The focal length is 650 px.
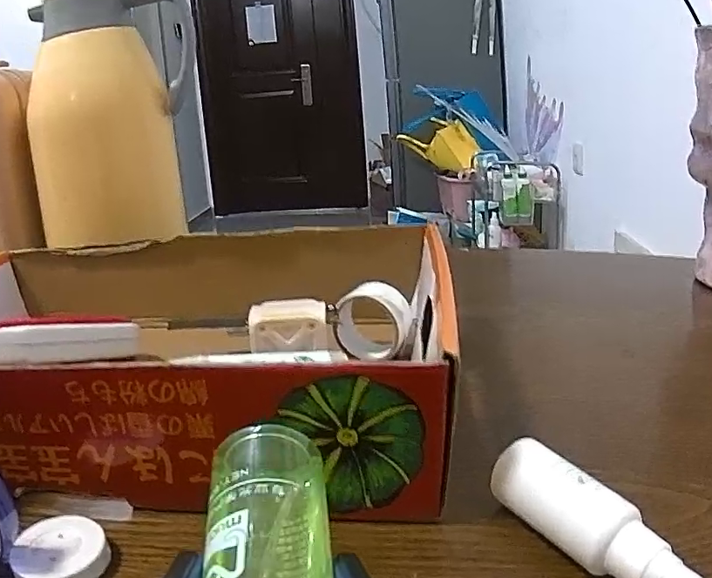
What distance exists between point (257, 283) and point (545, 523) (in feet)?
0.943

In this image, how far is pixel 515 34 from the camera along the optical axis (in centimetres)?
259.5

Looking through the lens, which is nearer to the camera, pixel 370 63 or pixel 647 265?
pixel 647 265

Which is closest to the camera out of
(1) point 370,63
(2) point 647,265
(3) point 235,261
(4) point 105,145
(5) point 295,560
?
(5) point 295,560

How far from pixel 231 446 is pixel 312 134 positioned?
470.1cm

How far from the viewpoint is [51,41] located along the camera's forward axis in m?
0.528

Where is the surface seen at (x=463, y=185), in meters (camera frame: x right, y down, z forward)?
(0.439, -0.429, 2.617)

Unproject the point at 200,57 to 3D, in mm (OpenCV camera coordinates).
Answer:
(-1105, -1800, 4620)

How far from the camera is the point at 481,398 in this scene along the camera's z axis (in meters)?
0.348

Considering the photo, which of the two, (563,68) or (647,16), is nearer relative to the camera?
(647,16)

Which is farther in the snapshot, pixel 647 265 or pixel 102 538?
pixel 647 265

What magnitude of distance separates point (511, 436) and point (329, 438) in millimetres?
118

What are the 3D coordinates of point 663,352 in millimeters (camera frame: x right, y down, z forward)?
(211, 35, 407)

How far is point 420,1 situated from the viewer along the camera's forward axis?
2.858 meters

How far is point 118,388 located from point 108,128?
1.238 feet

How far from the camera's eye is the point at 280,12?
4.495 metres

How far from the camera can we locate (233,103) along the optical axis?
468.8 cm

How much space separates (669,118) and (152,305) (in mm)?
1127

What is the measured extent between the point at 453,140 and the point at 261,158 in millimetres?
2405

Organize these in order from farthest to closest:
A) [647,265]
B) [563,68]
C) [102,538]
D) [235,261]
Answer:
[563,68]
[647,265]
[235,261]
[102,538]

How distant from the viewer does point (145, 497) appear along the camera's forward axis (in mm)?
250

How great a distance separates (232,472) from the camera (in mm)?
144

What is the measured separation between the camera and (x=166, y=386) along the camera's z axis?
0.229 m
